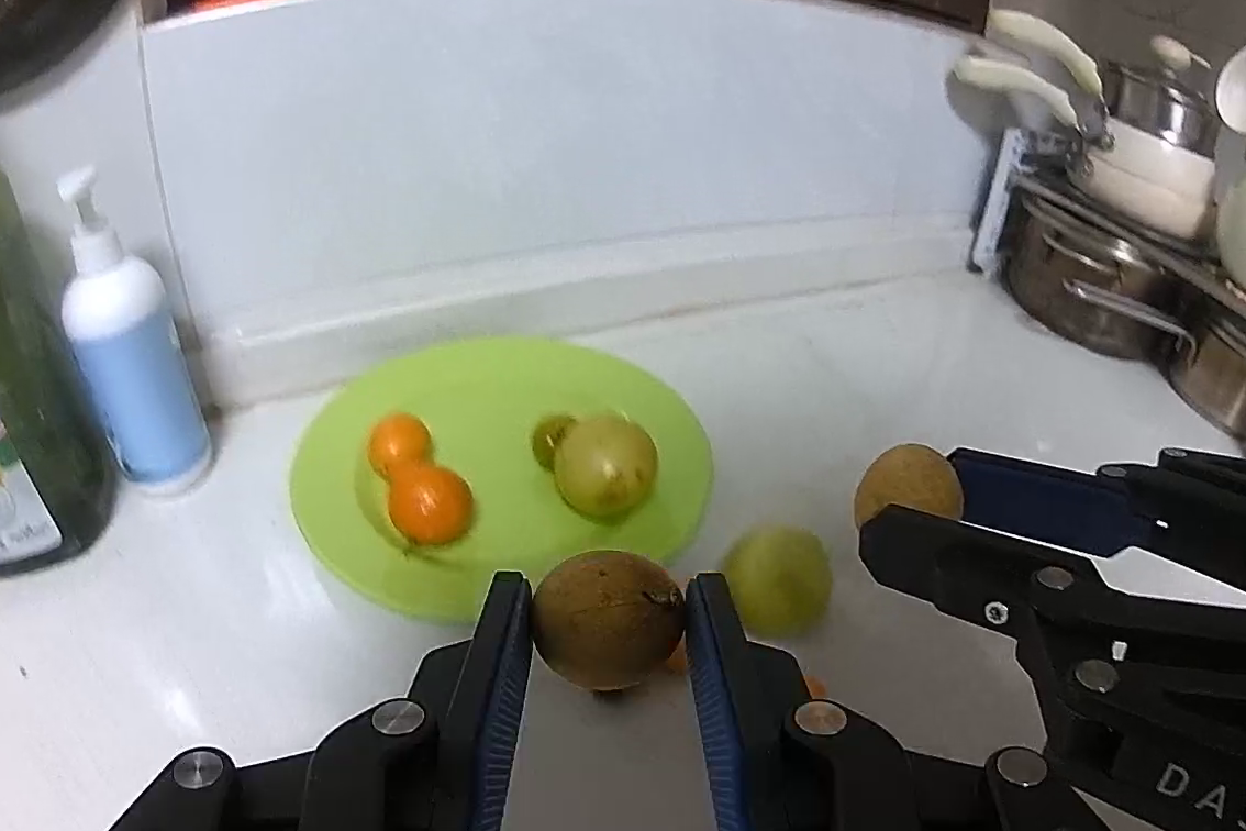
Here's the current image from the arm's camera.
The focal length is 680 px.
Suppose the small green fruit at (553,439) was accidentally set down in the white-blue pump bottle at (132,356)'s spot. To return it, should it go left or right in this view? Return JSON. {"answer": "right"}
To pan the camera from the yellow-green fruit at (778,582) toward the white-blue pump bottle at (132,356), which way should it not turn, right or left? Return JSON. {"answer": "right"}
If the image were displayed upside down on a monitor, which of the yellow-green fruit at (778,582) or the small green fruit at (553,439) would a viewer see further up the screen? Return JSON. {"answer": "the yellow-green fruit"}
Assuming the white-blue pump bottle at (132,356) and the brown round fruit at (608,620) were identical in real size, which would cover fewer pixels, the white-blue pump bottle at (132,356) or the brown round fruit at (608,620)? Return JSON. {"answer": "the white-blue pump bottle"}
Does the brown round fruit at (608,620) fail to be nearer the lens than the small green fruit at (553,439)? Return JSON. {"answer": "no"}
